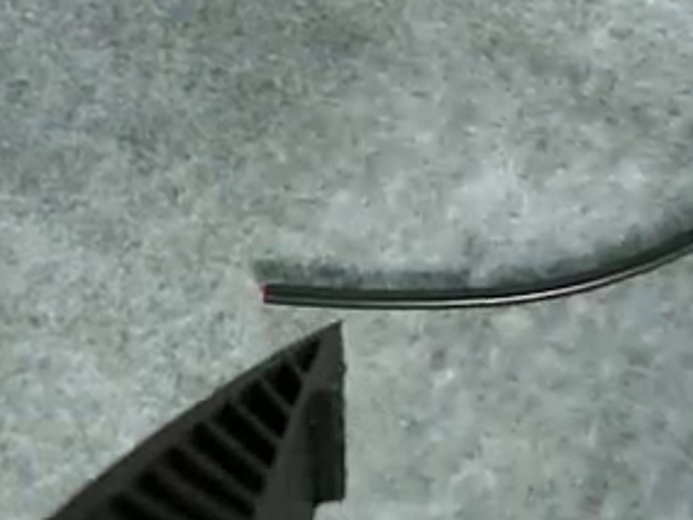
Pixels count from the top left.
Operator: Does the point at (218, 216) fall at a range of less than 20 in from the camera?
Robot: Yes.
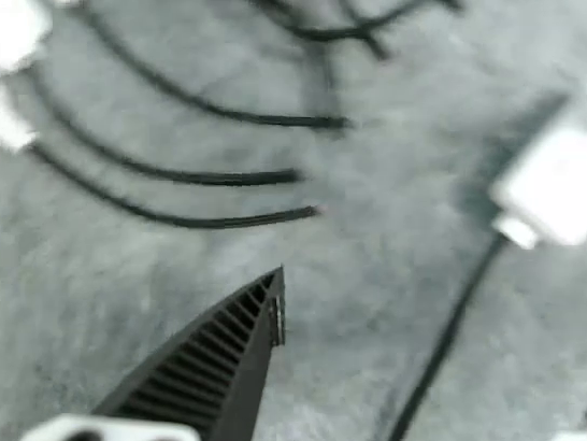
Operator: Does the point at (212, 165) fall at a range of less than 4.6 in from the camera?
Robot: No.
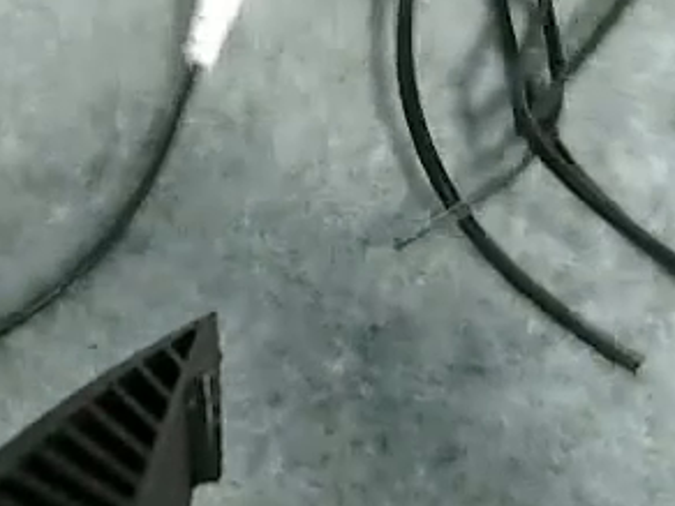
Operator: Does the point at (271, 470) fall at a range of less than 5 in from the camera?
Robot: No.
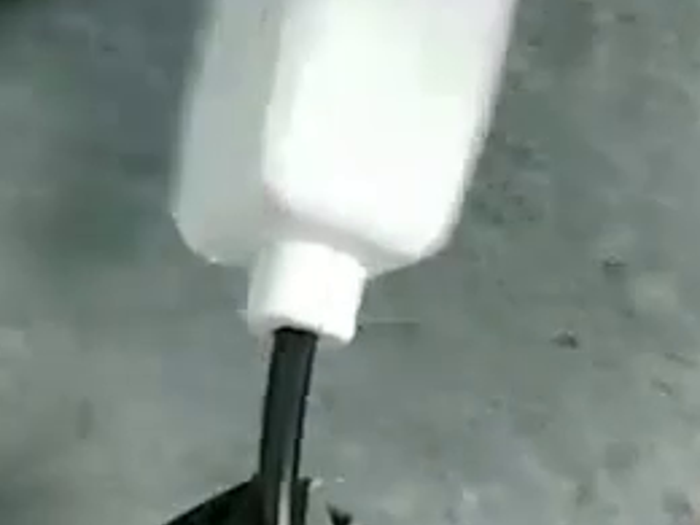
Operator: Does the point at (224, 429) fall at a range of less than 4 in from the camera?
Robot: No.
